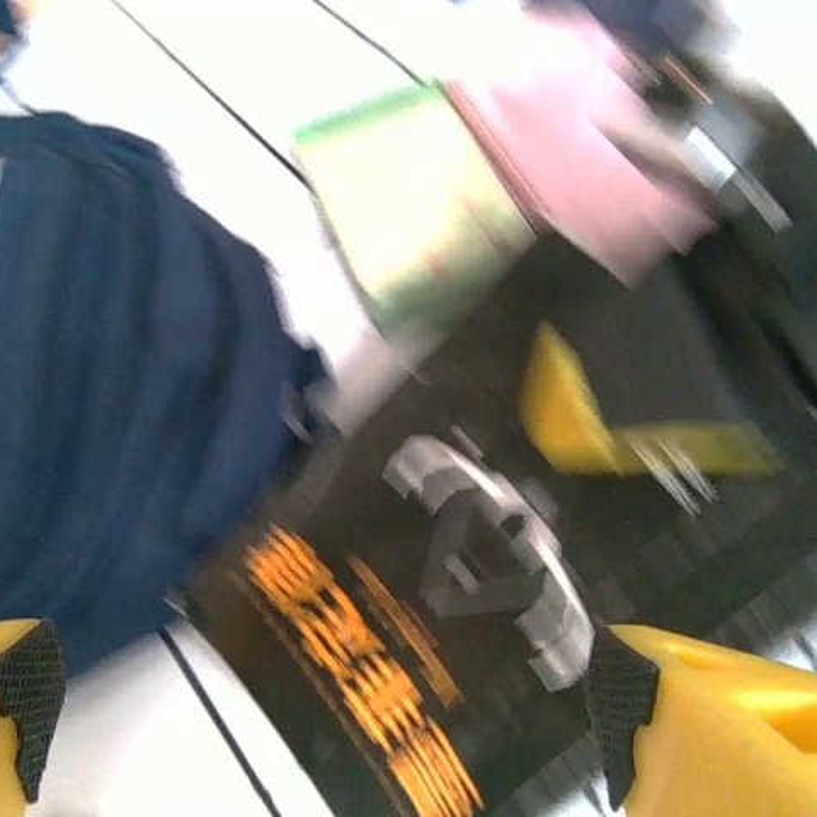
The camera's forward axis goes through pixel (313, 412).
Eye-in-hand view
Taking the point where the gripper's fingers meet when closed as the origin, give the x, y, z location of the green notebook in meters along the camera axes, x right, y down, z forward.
(0.057, -0.128, 0.250)

